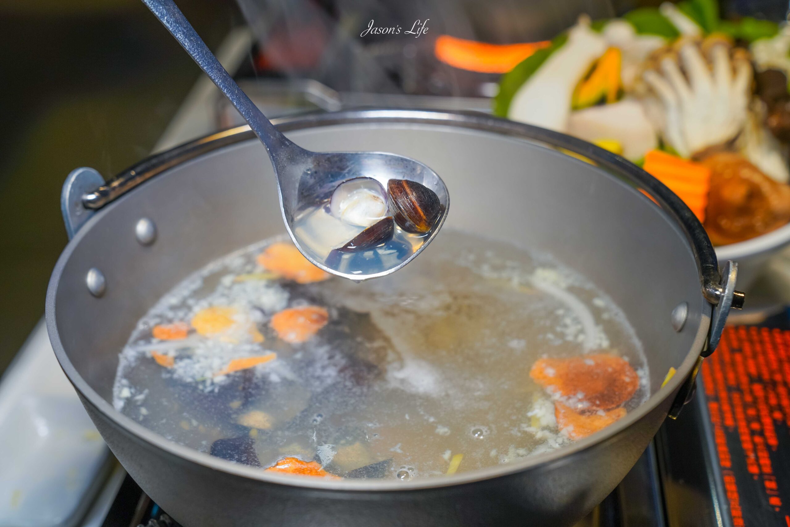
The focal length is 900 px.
**gripper aperture needed for the clam meat at (359, 201)?**
1.7 centimeters

**Estimate how far from the lens the clam meat at (359, 201) is.**
31.7 centimeters

**How far apart, point to point, are the sliced carrot at (588, 380) and the pumpkin slice at (290, 264)?**
13.1 centimeters

**Tell which is farther away: the pumpkin slice at (290, 264) or the sliced carrot at (588, 380).**
the pumpkin slice

**What is the true length of the sliced carrot at (588, 380), not its size in pixels?**
3.8 centimeters

